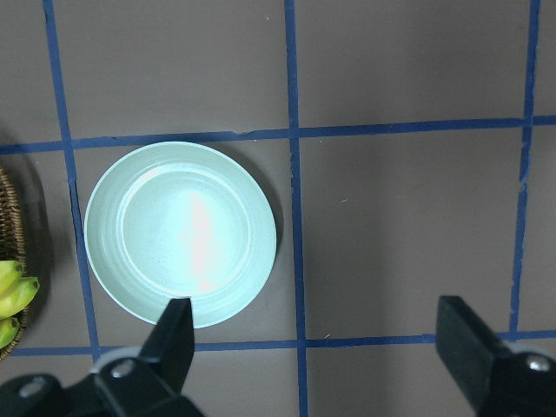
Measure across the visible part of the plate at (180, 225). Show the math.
True size ≈ 19.9 cm
Edges: (84, 223), (276, 244)
Size in the image = √((276 - 84)² + (244 - 223)²) = 193 px
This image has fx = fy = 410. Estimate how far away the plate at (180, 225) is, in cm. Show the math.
Depth = focal length · true size / size in the image = 410 · 19.9 / 193 = 42.3 cm
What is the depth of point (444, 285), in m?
0.450
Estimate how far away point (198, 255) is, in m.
0.441
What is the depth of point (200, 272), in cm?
44.4
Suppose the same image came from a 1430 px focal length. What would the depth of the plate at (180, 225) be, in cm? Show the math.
Depth = focal length · true size / size in the image = 1430 · 19.9 / 193 = 147.4 cm
